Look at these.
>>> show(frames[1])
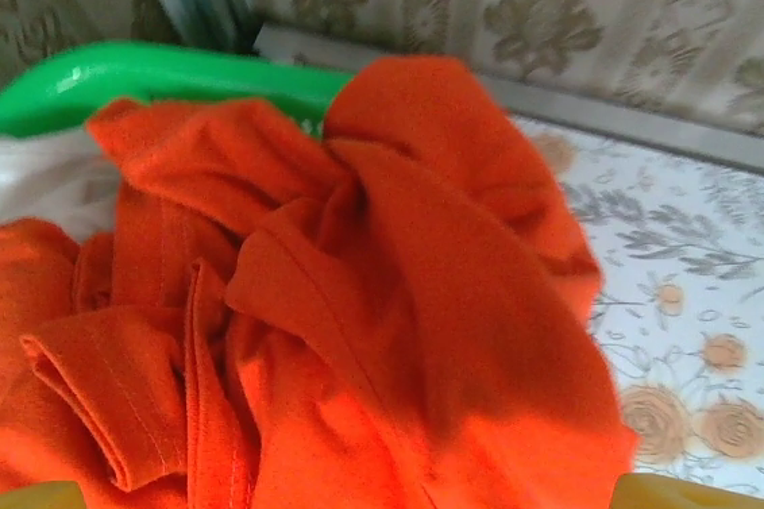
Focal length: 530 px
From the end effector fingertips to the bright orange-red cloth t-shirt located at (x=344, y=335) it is 5.4 cm.
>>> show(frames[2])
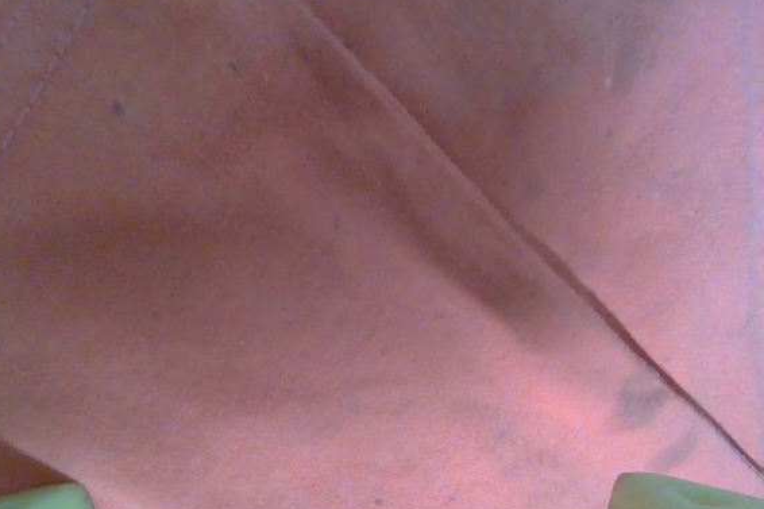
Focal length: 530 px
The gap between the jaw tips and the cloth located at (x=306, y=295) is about 3.9 cm.
